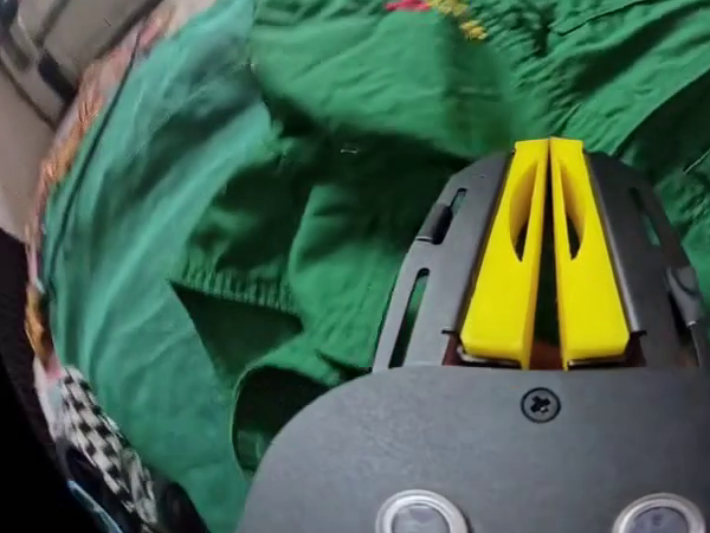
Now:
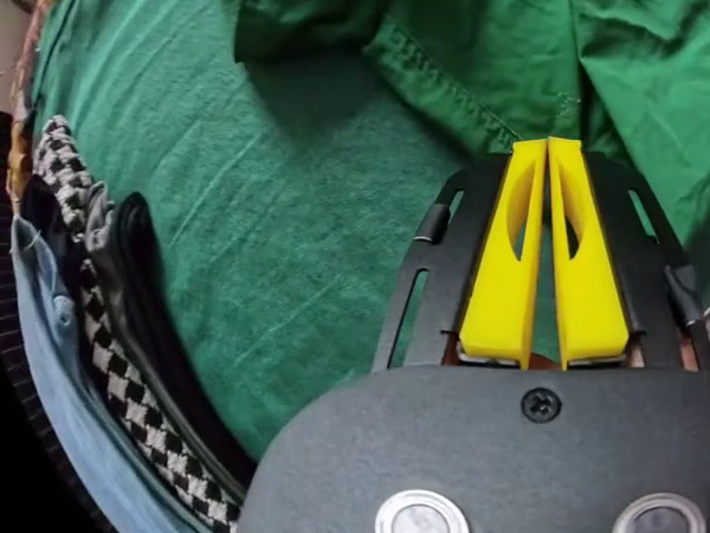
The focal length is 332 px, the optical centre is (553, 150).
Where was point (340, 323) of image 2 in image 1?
out of view
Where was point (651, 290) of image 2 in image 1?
on the gripper
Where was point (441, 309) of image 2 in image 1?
on the gripper
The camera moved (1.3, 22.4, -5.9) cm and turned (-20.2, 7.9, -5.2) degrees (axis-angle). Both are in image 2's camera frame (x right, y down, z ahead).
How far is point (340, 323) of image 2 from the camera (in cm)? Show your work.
In image 1: out of view, so can't triangulate
Depth by eye ~ 21.3 cm
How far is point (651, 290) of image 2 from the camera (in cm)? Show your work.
In image 1: it moves with the camera, so can't triangulate
Depth by eye ~ 7.2 cm
